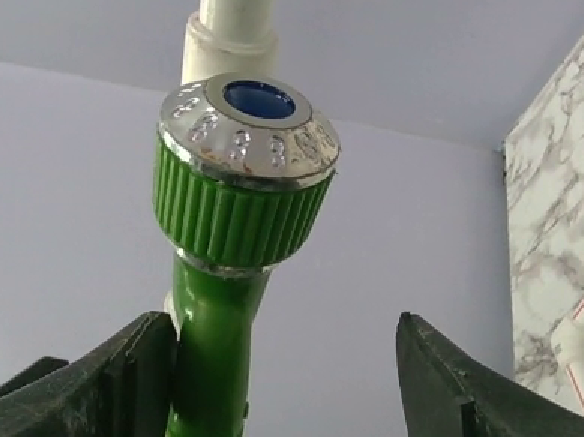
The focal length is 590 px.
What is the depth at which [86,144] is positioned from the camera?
83.1 cm

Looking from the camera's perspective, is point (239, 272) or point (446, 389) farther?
point (239, 272)

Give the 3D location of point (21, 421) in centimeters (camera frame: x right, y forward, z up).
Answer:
(-3.8, 8.2, -2.9)

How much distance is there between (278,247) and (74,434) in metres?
0.05

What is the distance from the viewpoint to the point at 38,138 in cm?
82.3

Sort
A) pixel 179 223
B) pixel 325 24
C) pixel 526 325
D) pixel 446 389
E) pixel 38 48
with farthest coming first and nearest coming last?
pixel 38 48
pixel 325 24
pixel 526 325
pixel 179 223
pixel 446 389

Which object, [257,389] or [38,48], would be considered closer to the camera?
[257,389]

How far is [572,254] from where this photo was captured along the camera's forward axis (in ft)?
2.10

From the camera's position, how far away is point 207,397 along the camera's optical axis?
0.14m

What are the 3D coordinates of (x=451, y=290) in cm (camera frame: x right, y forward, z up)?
(22.5, 82.2, -10.2)

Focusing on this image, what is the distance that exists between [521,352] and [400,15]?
442 mm

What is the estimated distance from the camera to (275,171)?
0.11 metres

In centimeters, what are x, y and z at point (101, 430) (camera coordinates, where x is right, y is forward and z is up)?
(-3.1, 9.4, -3.4)

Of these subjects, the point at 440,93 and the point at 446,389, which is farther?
the point at 440,93

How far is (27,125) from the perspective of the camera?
2.723 feet

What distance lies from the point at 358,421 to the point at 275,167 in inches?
26.12

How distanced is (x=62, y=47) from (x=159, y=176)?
0.80 meters

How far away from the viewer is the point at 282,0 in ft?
2.42

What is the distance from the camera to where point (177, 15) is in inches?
30.21

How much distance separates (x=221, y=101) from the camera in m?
0.12

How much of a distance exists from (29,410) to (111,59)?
2.714 ft

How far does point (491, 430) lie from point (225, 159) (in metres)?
0.07

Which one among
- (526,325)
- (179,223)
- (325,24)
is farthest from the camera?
(325,24)
